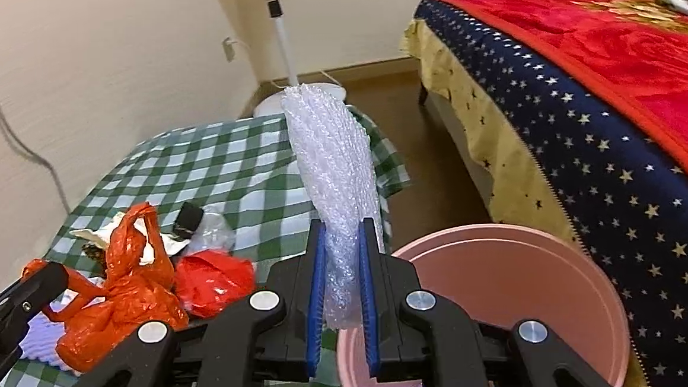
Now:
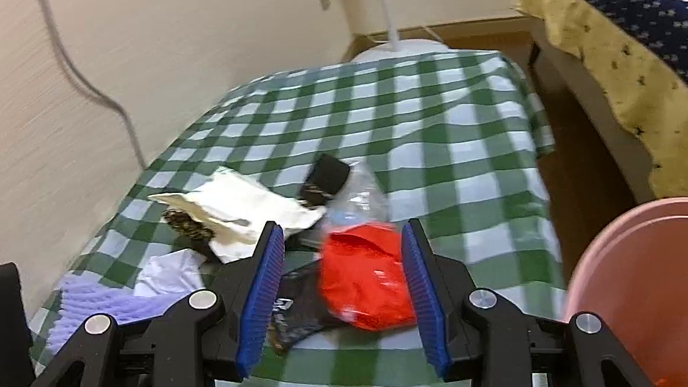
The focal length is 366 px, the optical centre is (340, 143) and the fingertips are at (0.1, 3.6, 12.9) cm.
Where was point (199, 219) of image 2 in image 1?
[106, 251]
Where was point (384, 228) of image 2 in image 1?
[218, 253]
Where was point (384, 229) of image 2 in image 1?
[217, 253]
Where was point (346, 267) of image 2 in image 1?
[190, 277]
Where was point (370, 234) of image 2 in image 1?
[208, 256]
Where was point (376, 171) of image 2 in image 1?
[226, 213]
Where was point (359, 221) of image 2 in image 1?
[206, 248]
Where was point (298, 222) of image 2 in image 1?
[169, 250]
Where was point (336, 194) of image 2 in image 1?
[195, 231]
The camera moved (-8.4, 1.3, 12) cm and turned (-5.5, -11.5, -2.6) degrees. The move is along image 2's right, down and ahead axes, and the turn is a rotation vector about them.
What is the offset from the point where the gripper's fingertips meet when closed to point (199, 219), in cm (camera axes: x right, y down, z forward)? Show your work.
In image 1: (106, 251)
Lens distortion: too large to triangulate
Estimated depth ≈ 23.1 cm
Right of the camera ≈ -9.5 cm
Down from the camera ≈ 5.1 cm
Offset = (right, down, depth) − fingertips = (-9.5, 5.1, 23.1) − (0.1, 3.6, 12.9) = (-9.6, 1.5, 10.2) cm
Would closing now pinch that exact spot? no
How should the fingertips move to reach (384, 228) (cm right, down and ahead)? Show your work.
In image 1: (218, 253)
Lens distortion: too large to triangulate
Estimated depth ≈ 24.2 cm
Right of the camera ≈ 3.0 cm
Down from the camera ≈ 5.8 cm
Offset = (right, down, depth) − fingertips = (3.0, 5.8, 24.2) − (0.1, 3.6, 12.9) = (2.9, 2.2, 11.3) cm
Would closing now pinch that exact spot? no
